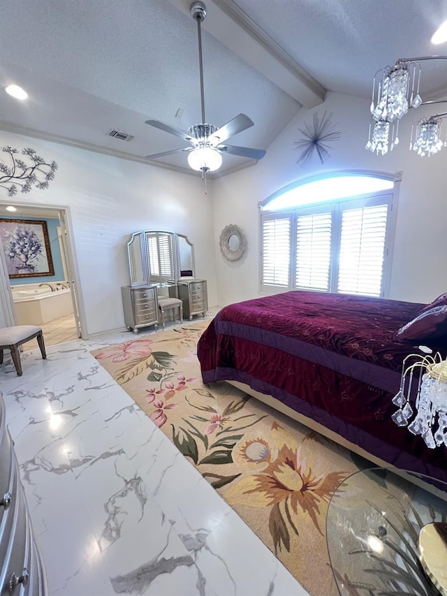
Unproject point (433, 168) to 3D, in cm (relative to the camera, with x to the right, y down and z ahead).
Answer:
(238, -147, 274)

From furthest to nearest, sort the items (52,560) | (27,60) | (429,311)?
(27,60), (429,311), (52,560)

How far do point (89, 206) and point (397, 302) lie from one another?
178 inches

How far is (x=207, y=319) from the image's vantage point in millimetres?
5238

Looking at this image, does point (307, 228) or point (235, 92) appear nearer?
point (235, 92)

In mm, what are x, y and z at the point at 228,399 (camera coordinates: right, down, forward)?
(45, 998, 2387)

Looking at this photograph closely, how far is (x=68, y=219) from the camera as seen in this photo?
3.71 meters

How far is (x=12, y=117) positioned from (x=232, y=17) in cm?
292

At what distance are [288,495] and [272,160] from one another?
4.64 metres

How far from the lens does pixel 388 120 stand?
214 centimetres

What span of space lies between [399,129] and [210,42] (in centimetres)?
238

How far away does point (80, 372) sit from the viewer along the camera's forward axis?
3.00 meters

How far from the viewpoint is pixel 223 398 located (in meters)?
2.40

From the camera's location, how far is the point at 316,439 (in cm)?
185

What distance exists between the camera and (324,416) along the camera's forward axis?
1688 mm

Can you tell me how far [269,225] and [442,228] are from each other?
8.11 feet

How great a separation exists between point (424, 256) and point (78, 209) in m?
4.87

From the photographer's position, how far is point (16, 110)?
9.72 feet

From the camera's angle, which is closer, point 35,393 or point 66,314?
point 35,393

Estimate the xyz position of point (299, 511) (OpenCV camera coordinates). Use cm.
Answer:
(43, 119, 135)

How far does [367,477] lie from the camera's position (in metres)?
1.10

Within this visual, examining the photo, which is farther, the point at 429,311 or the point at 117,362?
the point at 117,362

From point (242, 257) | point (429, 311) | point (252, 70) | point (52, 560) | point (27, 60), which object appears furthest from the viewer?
point (242, 257)
